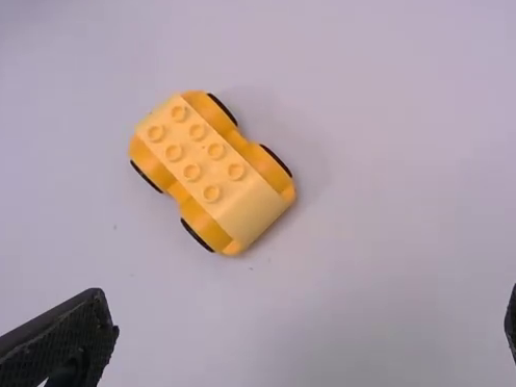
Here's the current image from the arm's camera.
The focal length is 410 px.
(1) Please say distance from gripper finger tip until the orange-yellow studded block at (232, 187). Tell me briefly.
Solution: Measured from the fingertips, the orange-yellow studded block at (232, 187) is 116 mm away.
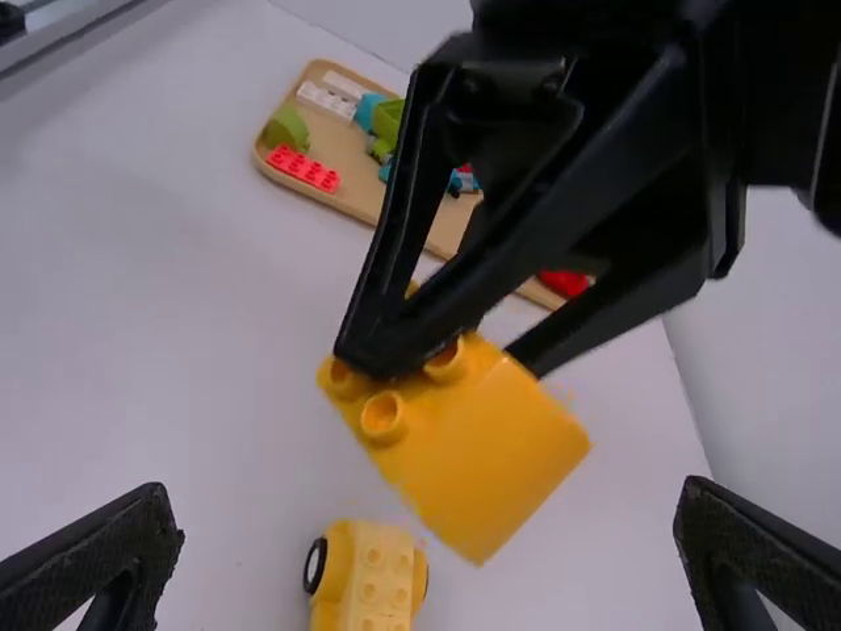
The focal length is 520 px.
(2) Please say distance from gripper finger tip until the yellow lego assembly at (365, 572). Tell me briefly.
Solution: Measured from the fingertips, the yellow lego assembly at (365, 572) is 177 mm away.
